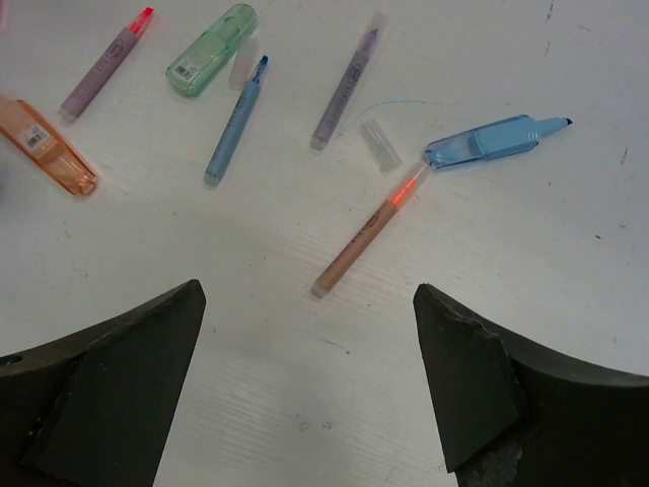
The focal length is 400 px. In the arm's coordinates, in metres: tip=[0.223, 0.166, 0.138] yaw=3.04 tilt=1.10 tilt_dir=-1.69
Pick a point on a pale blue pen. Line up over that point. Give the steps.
Pale blue pen: at (226, 146)
Where the gripper would land: (311, 313)
Gap right in the image: about -0.061 m
Gap up in the image: about 0.114 m
Image right, in the arm's axes = (cos(yaw), sin(yaw)) = (cos(3.04), sin(3.04)) = (-0.995, 0.101)
Image up, in the arm's axes = (-sin(yaw), cos(yaw)) = (-0.101, -0.995)
Move = gap right * image right + gap up * image up = -0.061 * (-0.995, 0.101) + 0.114 * (-0.101, -0.995) = (0.049, -0.120) m
Target = tip + move = (0.223, 0.166) + (0.049, -0.120) = (0.272, 0.046) m
Length of the move = sqrt(0.049^2 + (-0.120)^2) = 0.130 m
Already lined up (within 0.02 m)? 0.130 >= 0.02, so no
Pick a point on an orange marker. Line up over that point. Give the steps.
Orange marker: at (348, 256)
Where the gripper would land: (311, 313)
Gap right in the image: about 0.024 m
Gap up in the image: about 0.038 m
Image right, in the arm's axes = (cos(yaw), sin(yaw)) = (cos(3.04), sin(3.04)) = (-0.995, 0.101)
Image up, in the arm's axes = (-sin(yaw), cos(yaw)) = (-0.101, -0.995)
Move = gap right * image right + gap up * image up = 0.024 * (-0.995, 0.101) + 0.038 * (-0.101, -0.995) = (-0.028, -0.035) m
Target = tip + move = (0.223, 0.166) + (-0.028, -0.035) = (0.195, 0.131) m
Length of the move = sqrt((-0.028)^2 + (-0.035)^2) = 0.045 m
Already lined up (within 0.02 m)? 0.045 >= 0.02, so no
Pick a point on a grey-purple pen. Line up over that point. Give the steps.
Grey-purple pen: at (370, 40)
Where the gripper would land: (311, 313)
Gap right in the image: about 0.043 m
Gap up in the image: about 0.207 m
Image right, in the arm's axes = (cos(yaw), sin(yaw)) = (cos(3.04), sin(3.04)) = (-0.995, 0.101)
Image up, in the arm's axes = (-sin(yaw), cos(yaw)) = (-0.101, -0.995)
Move = gap right * image right + gap up * image up = 0.043 * (-0.995, 0.101) + 0.207 * (-0.101, -0.995) = (-0.064, -0.202) m
Target = tip + move = (0.223, 0.166) + (-0.064, -0.202) = (0.159, -0.036) m
Length of the move = sqrt((-0.064)^2 + (-0.202)^2) = 0.212 m
Already lined up (within 0.02 m)? 0.212 >= 0.02, so no
